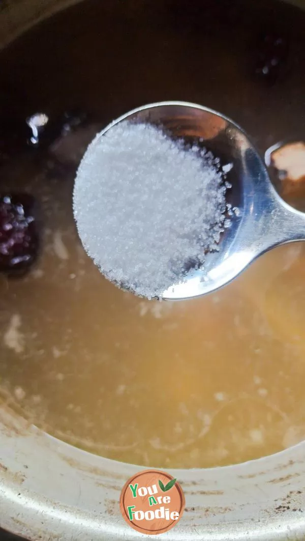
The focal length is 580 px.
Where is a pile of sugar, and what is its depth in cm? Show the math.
Location: (147, 207)
Opposite edges: (131, 122), (160, 294)
Size in pixels = √((160 - 131)² + (294 - 122)²) = 174 px
Actual size ≈ 3.8 cm
Distance from the camera = focal length · actual size / size in pixels = 580 · 3.8 / 174 = 12.7 cm
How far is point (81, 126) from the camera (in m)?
0.138
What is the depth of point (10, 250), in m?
0.136
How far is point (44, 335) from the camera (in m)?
0.141
